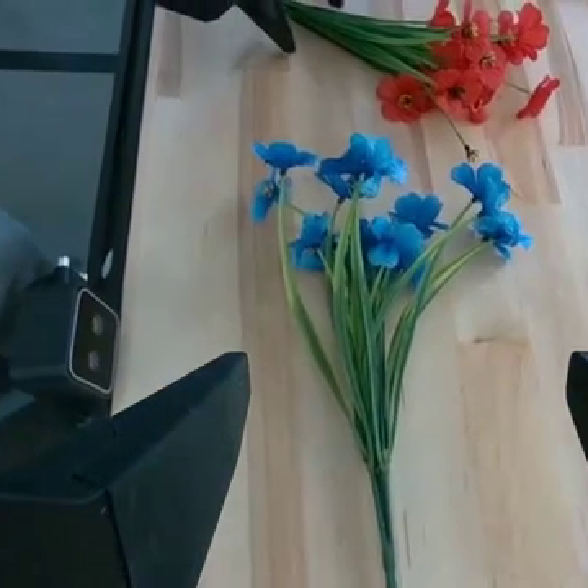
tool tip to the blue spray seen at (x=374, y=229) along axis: 18.3 cm.
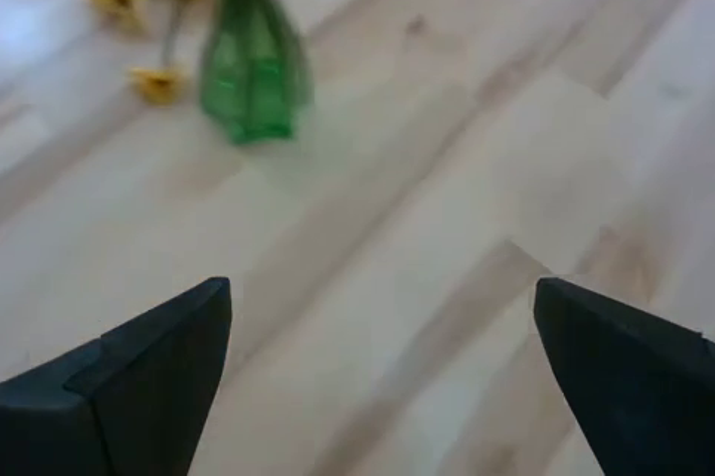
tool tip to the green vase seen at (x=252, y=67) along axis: 15.2 cm.
